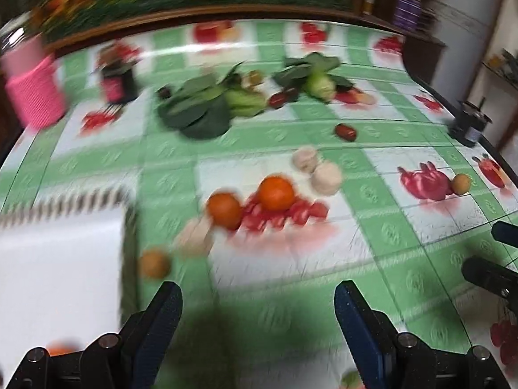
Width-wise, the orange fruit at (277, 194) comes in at 0.032 metres.
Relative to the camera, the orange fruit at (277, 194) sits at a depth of 0.223 metres.
